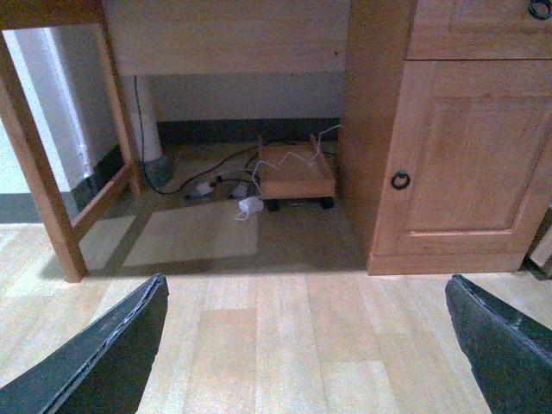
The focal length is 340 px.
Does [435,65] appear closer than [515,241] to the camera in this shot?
Yes

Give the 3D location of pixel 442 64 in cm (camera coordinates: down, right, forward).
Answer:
(-28.1, 31.8, 65.0)

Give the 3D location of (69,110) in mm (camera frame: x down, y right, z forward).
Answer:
(-298, -614, 1010)

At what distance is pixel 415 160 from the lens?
29.73 inches

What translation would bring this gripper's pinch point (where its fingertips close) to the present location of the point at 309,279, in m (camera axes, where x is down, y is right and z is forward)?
(0.157, 0.079, 0.808)

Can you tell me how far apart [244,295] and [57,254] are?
1.537ft

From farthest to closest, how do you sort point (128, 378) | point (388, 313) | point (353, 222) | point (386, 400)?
point (353, 222) → point (388, 313) → point (386, 400) → point (128, 378)

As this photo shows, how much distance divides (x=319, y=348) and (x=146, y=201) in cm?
82.3

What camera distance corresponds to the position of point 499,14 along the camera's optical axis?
2.001 ft

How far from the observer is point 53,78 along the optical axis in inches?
37.40

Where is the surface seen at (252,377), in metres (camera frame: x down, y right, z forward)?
(0.326, -0.047, 0.669)

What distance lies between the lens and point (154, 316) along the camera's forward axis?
9.0cm

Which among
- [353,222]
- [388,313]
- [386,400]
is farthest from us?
[353,222]

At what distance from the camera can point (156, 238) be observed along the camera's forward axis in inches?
41.55

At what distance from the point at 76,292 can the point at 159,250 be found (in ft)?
0.780

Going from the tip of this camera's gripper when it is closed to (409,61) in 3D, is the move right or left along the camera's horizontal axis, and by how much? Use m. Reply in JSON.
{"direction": "right", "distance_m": 0.246}

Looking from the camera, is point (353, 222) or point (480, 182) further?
point (353, 222)

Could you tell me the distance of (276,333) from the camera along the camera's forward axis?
0.759m

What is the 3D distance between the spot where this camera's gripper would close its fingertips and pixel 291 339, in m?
0.694

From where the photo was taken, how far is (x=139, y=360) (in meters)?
0.083

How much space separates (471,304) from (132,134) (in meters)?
1.281

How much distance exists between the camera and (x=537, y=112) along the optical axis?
27.70 inches

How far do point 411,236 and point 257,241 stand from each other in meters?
0.441

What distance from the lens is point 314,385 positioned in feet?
2.142

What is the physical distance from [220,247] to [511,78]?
0.808m

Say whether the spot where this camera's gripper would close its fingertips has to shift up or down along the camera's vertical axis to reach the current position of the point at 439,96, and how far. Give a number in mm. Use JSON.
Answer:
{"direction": "up", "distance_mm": 253}

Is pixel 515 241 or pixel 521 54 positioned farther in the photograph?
pixel 515 241
